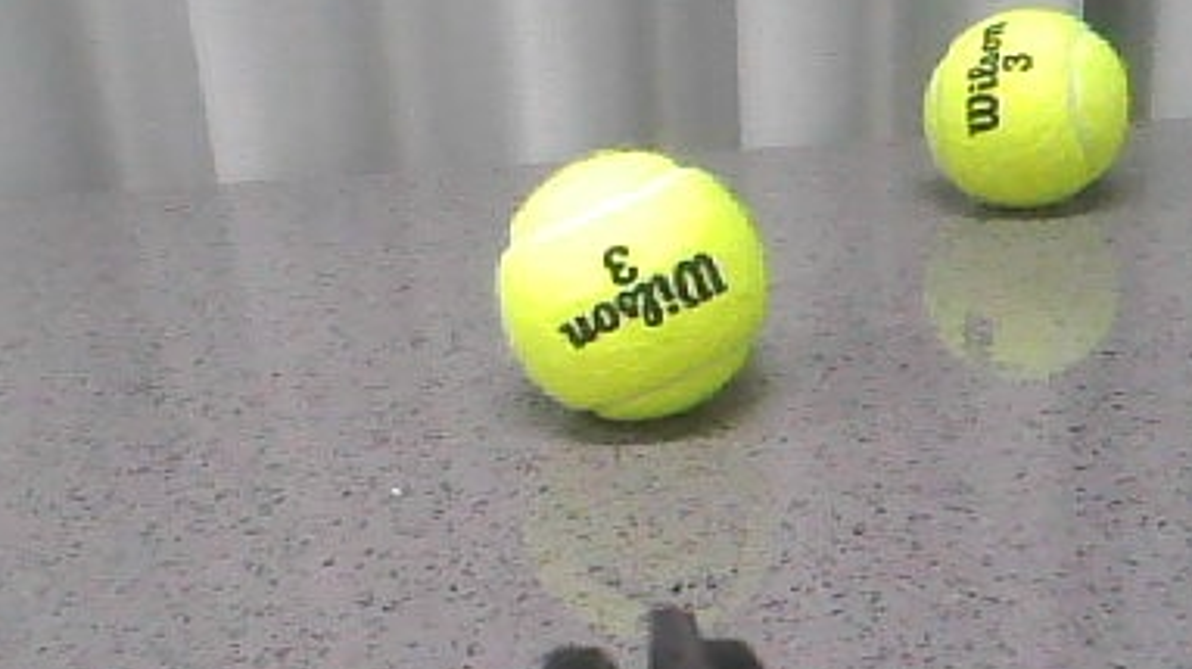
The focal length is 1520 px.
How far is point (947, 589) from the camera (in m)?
0.300
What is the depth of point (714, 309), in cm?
36.2
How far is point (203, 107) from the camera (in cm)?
64.2
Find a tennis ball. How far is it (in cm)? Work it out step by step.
Position in the image: (633, 281)
Edges: (496, 284), (764, 284)
Size in pixels = 764 − 496 = 268 px
Physical size ≈ 6.5 cm
Distance = focal length × physical size / size in pixels = 1520 × 6.5 / 268 = 36.9 cm
